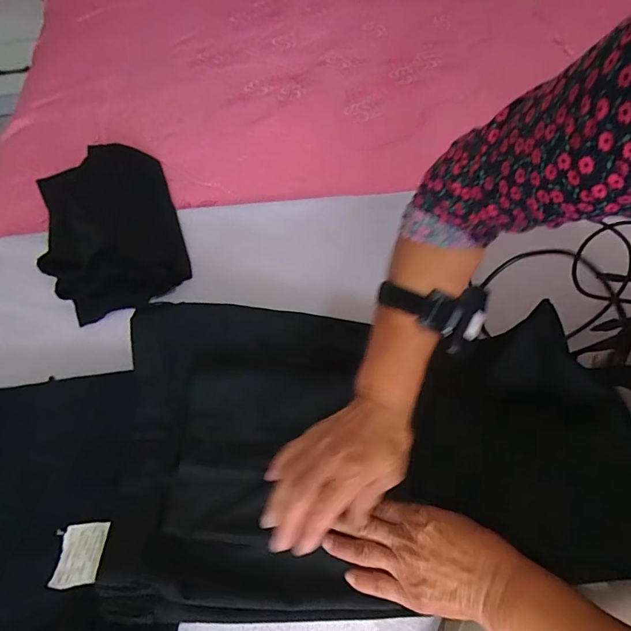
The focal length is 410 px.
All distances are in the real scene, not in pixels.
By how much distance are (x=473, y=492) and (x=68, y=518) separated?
0.406m

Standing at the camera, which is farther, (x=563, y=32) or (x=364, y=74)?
(x=563, y=32)

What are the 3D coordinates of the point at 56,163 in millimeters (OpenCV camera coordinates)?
(-458, -269, 727)

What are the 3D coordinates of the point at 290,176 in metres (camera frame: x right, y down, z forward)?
(-0.042, -0.237, 0.702)

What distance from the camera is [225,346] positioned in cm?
49.4

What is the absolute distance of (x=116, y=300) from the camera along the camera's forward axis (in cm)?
54.9

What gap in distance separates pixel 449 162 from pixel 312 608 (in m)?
0.412

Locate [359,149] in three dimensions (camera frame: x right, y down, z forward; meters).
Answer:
(0.078, -0.295, 0.731)

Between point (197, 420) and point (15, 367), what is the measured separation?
0.268m

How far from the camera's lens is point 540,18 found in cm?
101.2

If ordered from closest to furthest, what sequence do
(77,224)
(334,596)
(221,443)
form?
(334,596), (221,443), (77,224)

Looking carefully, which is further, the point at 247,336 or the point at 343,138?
the point at 343,138

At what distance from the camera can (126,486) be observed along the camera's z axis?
0.431 meters

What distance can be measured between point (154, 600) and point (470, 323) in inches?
15.25

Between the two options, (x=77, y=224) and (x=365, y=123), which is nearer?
(x=77, y=224)

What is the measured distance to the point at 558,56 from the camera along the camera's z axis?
3.320 feet

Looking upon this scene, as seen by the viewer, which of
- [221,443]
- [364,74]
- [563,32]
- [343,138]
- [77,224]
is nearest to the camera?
[221,443]

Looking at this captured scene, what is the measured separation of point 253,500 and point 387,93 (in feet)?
2.453

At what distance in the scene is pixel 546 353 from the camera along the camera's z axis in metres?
0.381

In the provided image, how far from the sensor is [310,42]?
2.826 feet

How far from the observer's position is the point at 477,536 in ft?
1.089

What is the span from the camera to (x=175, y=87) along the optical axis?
0.814 m

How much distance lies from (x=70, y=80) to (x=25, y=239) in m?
0.484
